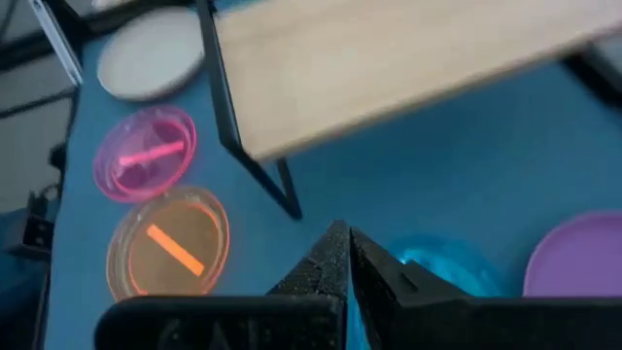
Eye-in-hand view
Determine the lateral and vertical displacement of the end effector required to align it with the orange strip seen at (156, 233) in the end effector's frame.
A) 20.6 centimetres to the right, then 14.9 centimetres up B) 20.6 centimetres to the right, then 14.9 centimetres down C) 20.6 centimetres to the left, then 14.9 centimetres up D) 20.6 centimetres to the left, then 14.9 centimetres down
D) 20.6 centimetres to the left, then 14.9 centimetres down
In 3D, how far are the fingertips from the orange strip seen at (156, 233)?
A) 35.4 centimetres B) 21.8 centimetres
A) 35.4 centimetres
